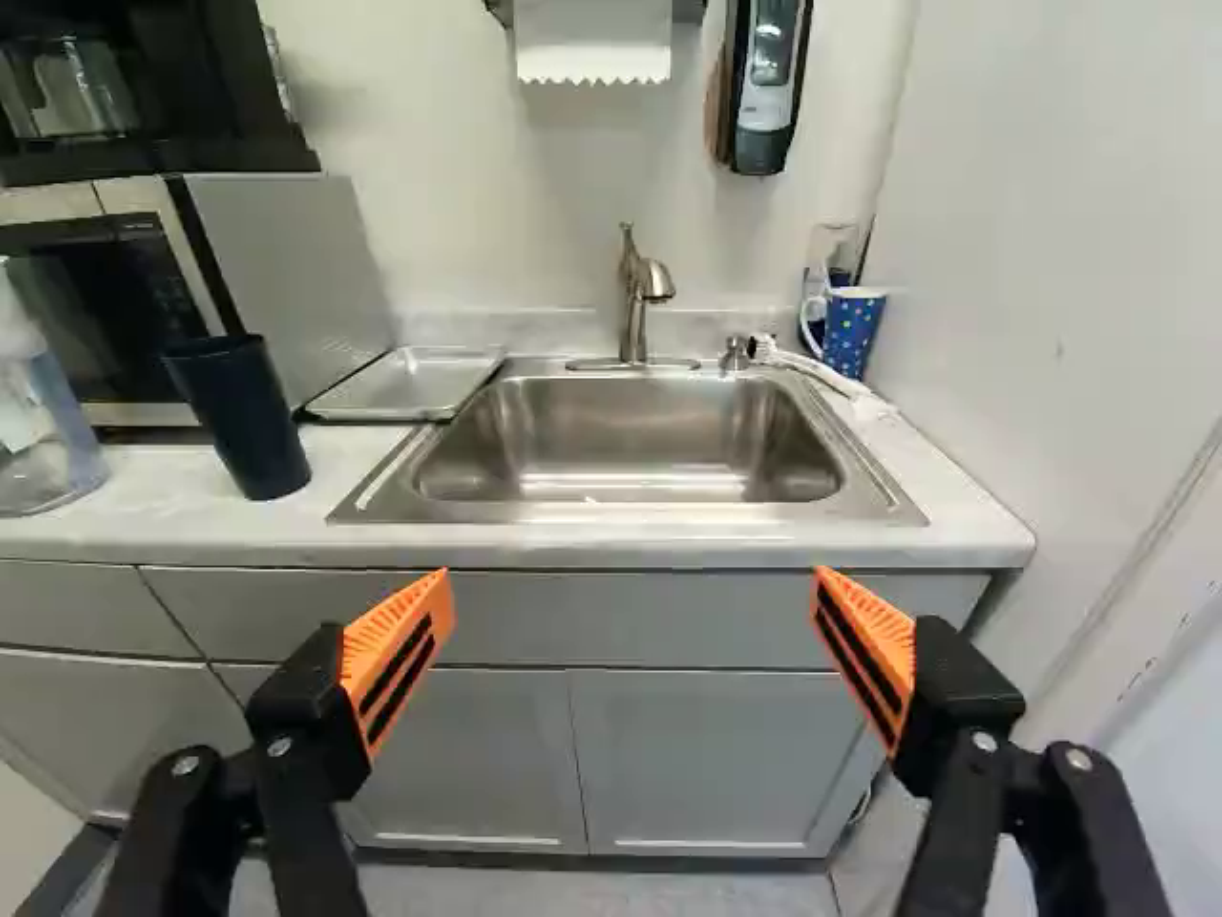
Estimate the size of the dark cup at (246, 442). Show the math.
Real size ≈ 17.9 cm
Opposite edges: (208, 338), (268, 499)
Size in the image = √((268 − 208)² + (499 − 338)²) = 172 px
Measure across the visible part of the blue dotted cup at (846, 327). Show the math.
Real size ≈ 7.7 cm
Opposite edges: (828, 321), (873, 336)
Size in the image = √((873 − 828)² + (336 − 321)²) = 47 px
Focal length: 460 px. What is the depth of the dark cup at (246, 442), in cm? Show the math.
Depth = focal length × real size ÷ size in the image = 460 × 17.9 ÷ 172 = 47.9 cm
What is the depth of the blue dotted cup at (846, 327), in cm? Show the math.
Depth = focal length × real size ÷ size in the image = 460 × 7.7 ÷ 47 = 75.4 cm
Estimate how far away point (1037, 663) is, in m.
0.428
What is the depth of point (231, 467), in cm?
48.7
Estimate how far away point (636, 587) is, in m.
0.477
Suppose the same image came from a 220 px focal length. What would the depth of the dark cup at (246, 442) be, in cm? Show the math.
Depth = focal length × real size ÷ size in the image = 220 × 17.9 ÷ 172 = 22.9 cm
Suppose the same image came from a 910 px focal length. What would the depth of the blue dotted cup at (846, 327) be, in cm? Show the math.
Depth = focal length × real size ÷ size in the image = 910 × 7.7 ÷ 47 = 149.1 cm
